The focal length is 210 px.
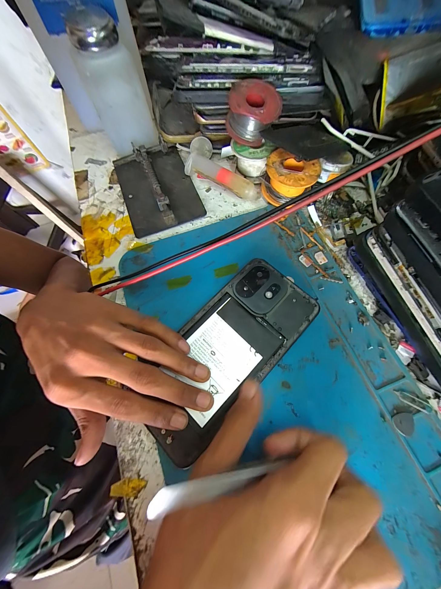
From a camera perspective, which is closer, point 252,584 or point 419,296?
point 252,584

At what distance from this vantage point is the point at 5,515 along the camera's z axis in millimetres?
185

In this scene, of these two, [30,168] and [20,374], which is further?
[30,168]

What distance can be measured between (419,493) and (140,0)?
0.649 m

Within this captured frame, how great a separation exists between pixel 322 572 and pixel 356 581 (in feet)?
0.082

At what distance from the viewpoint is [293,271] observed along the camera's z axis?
7.75 inches

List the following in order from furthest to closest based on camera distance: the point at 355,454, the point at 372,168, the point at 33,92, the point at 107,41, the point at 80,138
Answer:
the point at 33,92, the point at 80,138, the point at 107,41, the point at 355,454, the point at 372,168

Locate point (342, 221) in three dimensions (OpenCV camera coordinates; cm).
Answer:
(12.7, -7.5, 21.5)

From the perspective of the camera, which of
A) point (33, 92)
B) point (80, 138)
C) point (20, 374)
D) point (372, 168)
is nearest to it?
point (372, 168)

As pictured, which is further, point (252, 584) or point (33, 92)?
point (33, 92)

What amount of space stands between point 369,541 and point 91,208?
0.340 m

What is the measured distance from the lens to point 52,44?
20.7 centimetres

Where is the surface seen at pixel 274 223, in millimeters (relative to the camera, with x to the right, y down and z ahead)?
(56, -73, 214)

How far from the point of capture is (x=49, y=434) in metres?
0.236

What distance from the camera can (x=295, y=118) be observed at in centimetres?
23.2

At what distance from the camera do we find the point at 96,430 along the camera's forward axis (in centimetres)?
15.4

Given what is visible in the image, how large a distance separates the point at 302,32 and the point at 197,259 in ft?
0.759

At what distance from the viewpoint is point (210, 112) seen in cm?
22.8

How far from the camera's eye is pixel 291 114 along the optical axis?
0.759ft

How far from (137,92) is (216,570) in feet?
1.167

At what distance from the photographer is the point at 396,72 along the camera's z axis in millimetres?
204

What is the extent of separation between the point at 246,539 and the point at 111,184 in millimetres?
316

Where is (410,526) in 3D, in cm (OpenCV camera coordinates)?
(12.2, 14.8, 13.3)
